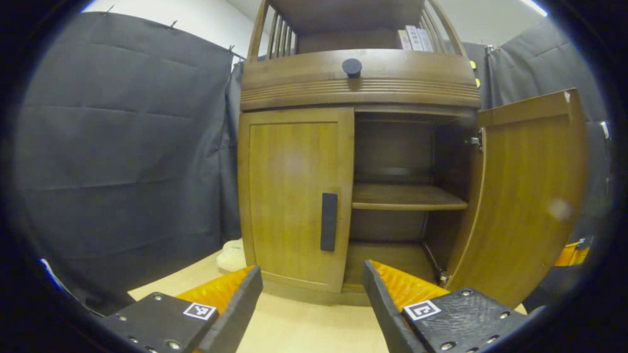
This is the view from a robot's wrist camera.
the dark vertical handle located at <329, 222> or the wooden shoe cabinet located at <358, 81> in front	The wooden shoe cabinet
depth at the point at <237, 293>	10.0 cm
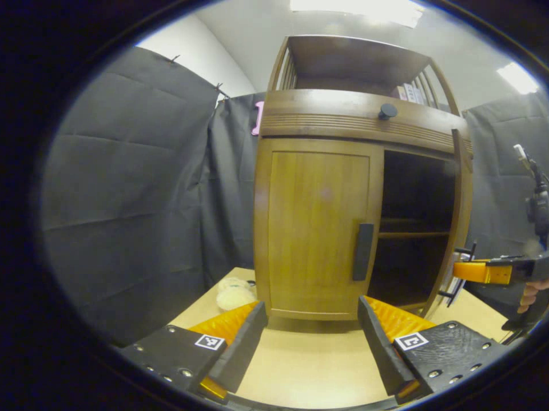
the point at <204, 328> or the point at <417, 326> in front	The point at <417, 326>
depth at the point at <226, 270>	100.6 cm
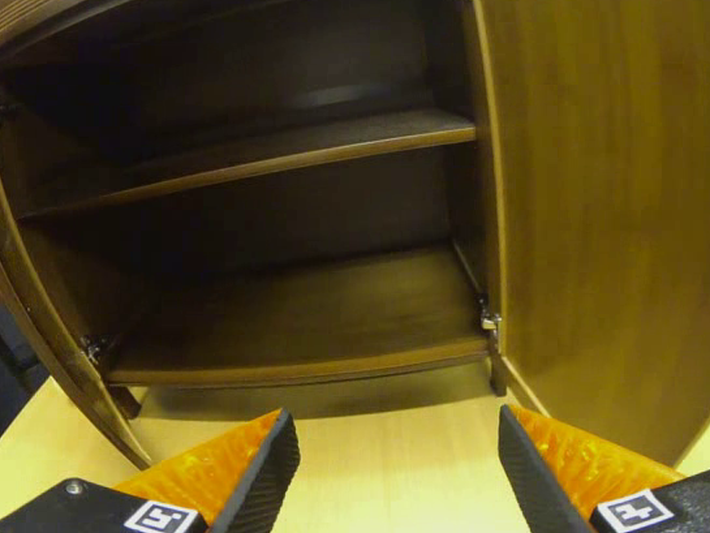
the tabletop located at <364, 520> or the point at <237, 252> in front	The tabletop located at <364, 520>
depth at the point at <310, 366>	25.7 cm
